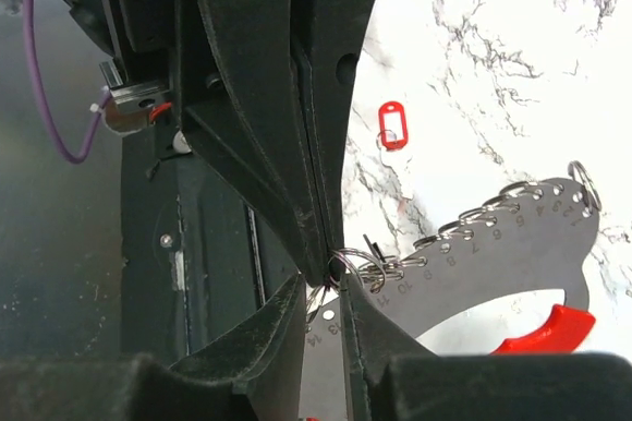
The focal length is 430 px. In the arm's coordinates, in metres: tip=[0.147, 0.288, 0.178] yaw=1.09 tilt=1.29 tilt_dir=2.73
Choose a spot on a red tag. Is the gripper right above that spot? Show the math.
Red tag: at (391, 115)
Where the gripper would land: (326, 287)
Gap right in the image ≈ 0.013 m
Gap up in the image ≈ 0.191 m
Image right, in the arm's axes = (cos(yaw), sin(yaw)) = (cos(1.09), sin(1.09)) = (0.462, 0.887)
Image up, in the arm's axes = (-sin(yaw), cos(yaw)) = (-0.887, 0.462)
Move = gap right * image right + gap up * image up = 0.013 * (0.462, 0.887) + 0.191 * (-0.887, 0.462) = (-0.163, 0.100) m
New position = tip + move = (0.147, 0.288) + (-0.163, 0.100) = (-0.016, 0.388) m
Distance to move = sqrt((-0.163)^2 + 0.100^2) = 0.191 m
Lined up (within 0.02 m)? 0.191 >= 0.02, so no
